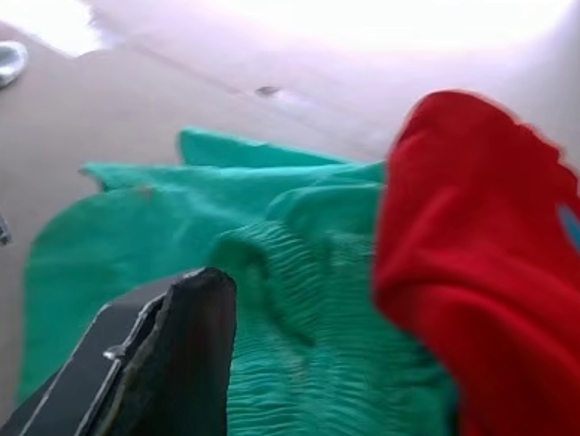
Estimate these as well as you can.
Prompt: In terms of distance from the camera, does the spot at pixel column 364, row 279 exceed the spot at pixel column 125, row 105? True or false?
Response: False

Prompt: What distance is there between the spot at pixel column 166, row 61 and the spot at pixel column 190, row 136 in millimeters?
Response: Approximately 112 mm

Prompt: Estimate the camera's range to the spot at pixel column 190, row 136. Measure in millimeters.
Response: Approximately 325 mm

Prompt: Does the spot at pixel column 294, row 157 lie farther from the camera than the spot at pixel column 146, row 109? True or false?
Response: False

Prompt: Is the spot at pixel column 404, row 281 nearer to the point the photo was taken from than the spot at pixel column 166, row 61? True or false?
Response: True

